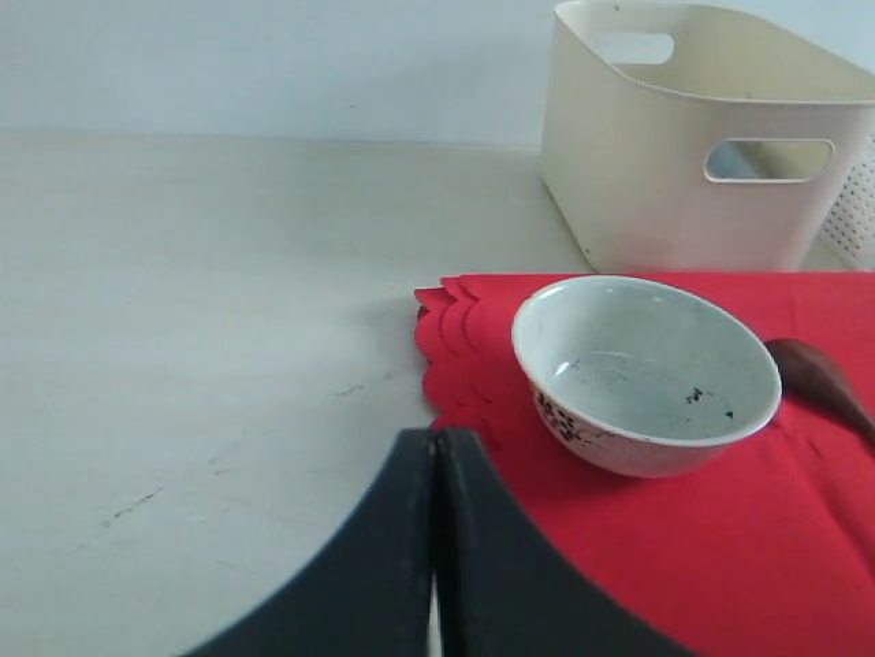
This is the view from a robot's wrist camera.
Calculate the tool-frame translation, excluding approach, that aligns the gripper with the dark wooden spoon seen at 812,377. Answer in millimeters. The sideways and vertical offset from the gripper's axis to the dark wooden spoon seen at 812,377 is 197 millimeters to the right and 93 millimeters down.
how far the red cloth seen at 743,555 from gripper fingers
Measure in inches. About 8.8 inches from the red cloth seen at 743,555.
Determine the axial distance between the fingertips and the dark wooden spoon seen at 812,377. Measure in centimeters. Approximately 22.0 centimeters.
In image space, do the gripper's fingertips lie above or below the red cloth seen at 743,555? The gripper's fingertips appear above the red cloth seen at 743,555 in the picture.
